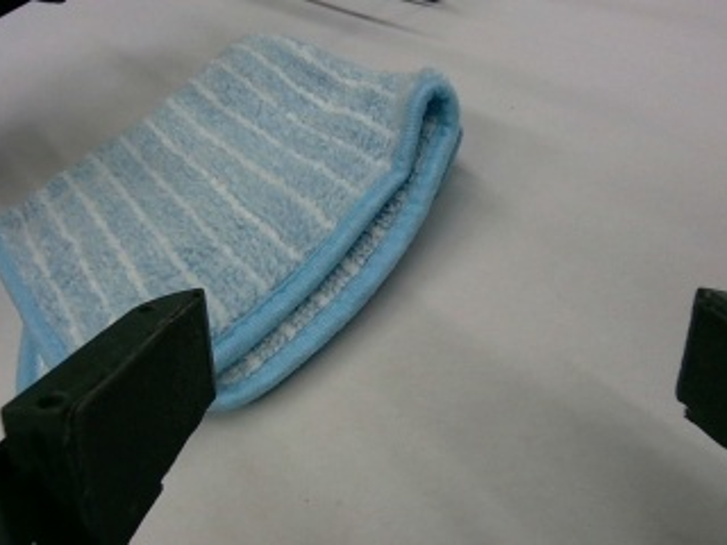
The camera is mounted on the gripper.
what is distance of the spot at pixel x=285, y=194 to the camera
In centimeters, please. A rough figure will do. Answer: 17 centimetres
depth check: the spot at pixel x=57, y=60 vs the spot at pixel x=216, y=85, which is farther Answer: the spot at pixel x=57, y=60
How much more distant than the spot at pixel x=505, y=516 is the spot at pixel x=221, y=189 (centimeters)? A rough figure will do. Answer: 7 centimetres
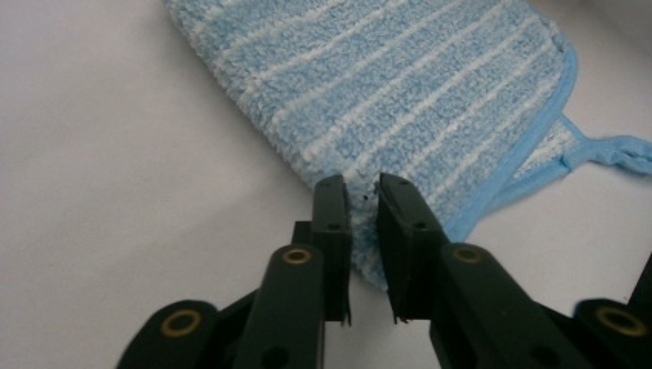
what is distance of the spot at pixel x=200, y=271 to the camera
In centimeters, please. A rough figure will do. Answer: 11 centimetres
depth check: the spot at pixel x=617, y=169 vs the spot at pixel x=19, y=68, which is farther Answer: the spot at pixel x=617, y=169
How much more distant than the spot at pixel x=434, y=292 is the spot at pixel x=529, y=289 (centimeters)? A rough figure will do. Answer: 5 centimetres
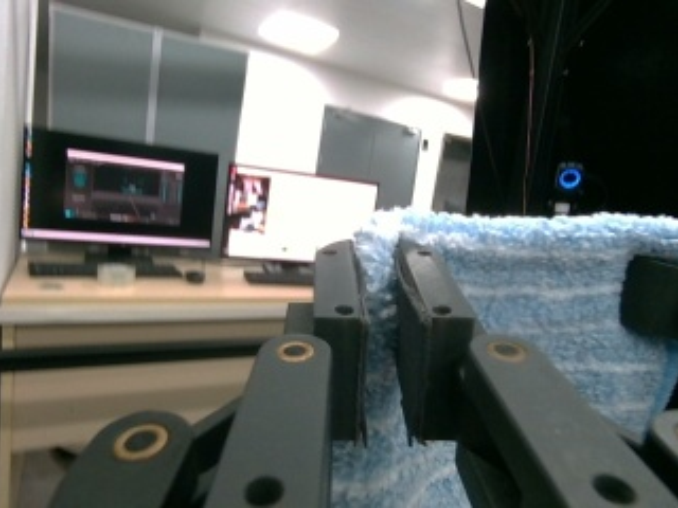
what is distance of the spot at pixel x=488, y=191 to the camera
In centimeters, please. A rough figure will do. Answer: 139 centimetres
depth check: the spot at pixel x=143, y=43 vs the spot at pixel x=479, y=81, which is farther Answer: the spot at pixel x=143, y=43
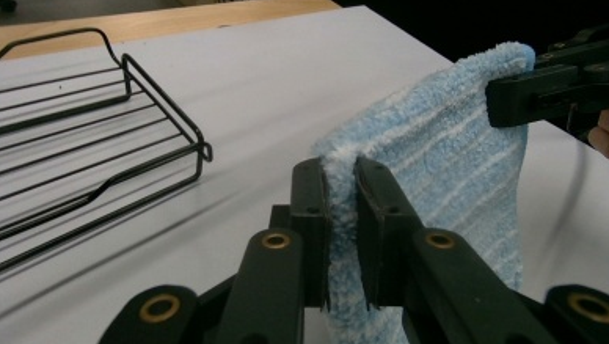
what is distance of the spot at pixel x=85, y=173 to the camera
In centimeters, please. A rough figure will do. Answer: 23 centimetres
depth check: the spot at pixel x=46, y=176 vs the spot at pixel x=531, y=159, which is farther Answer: the spot at pixel x=531, y=159
